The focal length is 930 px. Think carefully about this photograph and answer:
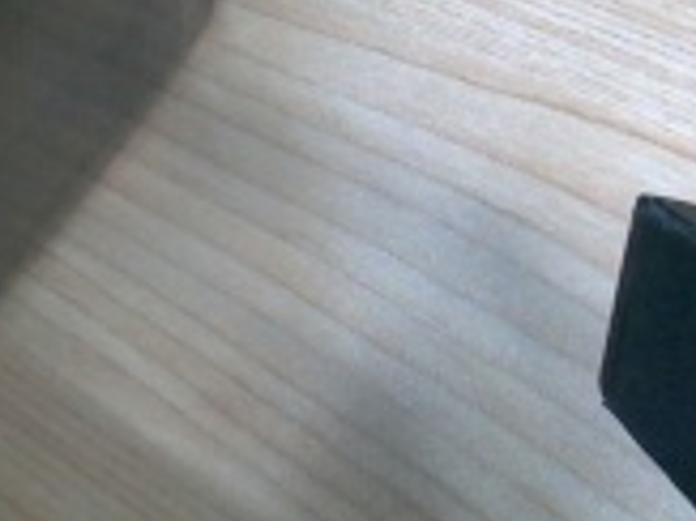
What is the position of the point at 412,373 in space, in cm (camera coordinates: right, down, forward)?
(0.8, 1.6, 14.0)

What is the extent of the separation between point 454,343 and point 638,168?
0.138ft

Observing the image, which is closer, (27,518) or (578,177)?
(27,518)

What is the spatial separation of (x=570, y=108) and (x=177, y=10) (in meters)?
0.070

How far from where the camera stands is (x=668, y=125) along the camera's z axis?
159 mm

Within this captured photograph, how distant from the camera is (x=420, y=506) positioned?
0.132 m

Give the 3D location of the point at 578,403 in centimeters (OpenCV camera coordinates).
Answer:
(3.1, 2.0, 13.9)

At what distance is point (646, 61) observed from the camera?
165 mm

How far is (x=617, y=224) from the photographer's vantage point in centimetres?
15.2

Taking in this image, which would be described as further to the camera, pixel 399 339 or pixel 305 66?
pixel 305 66

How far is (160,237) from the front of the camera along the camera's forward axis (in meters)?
0.147

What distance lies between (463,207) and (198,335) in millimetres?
46

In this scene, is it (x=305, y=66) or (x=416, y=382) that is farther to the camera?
(x=305, y=66)

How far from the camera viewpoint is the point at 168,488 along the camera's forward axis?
5.14 inches

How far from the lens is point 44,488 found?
0.129 m

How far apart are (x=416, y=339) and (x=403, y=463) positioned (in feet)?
0.060

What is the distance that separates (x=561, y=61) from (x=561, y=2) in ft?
0.043

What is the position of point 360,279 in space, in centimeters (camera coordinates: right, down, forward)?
(0.1, 0.3, 14.6)

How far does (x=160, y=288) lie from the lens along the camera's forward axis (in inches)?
5.64

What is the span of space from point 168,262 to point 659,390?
75 millimetres

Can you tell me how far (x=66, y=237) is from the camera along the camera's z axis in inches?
5.75
